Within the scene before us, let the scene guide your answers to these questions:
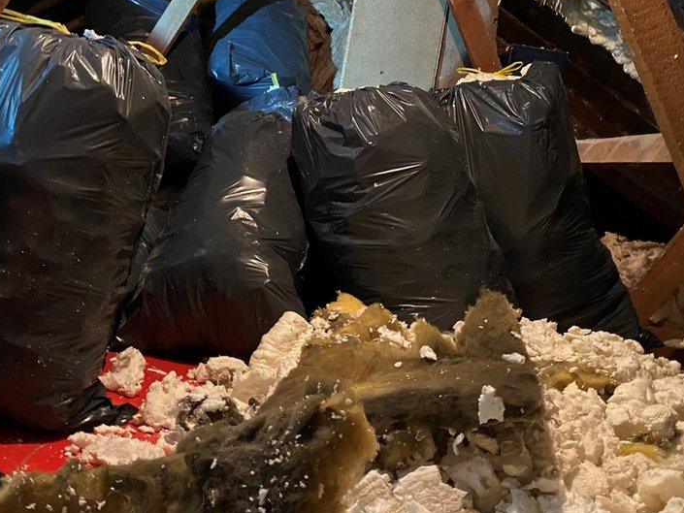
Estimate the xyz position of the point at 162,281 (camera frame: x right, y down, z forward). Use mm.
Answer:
(-400, 56, 1528)

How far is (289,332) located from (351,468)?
0.51 metres

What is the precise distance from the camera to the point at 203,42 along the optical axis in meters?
2.50

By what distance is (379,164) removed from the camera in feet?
5.03

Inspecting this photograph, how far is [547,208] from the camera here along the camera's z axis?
169 cm

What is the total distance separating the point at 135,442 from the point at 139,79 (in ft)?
2.12

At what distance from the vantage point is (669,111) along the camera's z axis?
1.20 metres

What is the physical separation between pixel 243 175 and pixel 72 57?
21.3 inches

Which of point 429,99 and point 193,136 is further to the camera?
point 193,136

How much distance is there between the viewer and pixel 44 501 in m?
0.83

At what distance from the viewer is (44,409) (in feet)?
3.88

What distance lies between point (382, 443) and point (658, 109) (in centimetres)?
74

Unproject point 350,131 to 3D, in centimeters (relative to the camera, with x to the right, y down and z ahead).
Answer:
(2, -28, 155)

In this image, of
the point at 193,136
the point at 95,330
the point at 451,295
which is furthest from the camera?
the point at 193,136

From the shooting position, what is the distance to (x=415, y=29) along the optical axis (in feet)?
7.71

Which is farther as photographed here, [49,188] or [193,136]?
[193,136]

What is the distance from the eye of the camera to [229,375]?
1410 millimetres

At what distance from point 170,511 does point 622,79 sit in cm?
217

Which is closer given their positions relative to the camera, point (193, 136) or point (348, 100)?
point (348, 100)

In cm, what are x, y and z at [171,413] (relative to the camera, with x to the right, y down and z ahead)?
(-33, 30, 131)

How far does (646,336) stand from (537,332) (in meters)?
0.64

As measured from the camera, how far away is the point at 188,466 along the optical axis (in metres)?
0.90

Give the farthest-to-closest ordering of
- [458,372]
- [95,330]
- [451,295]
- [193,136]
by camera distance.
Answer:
[193,136] → [451,295] → [95,330] → [458,372]
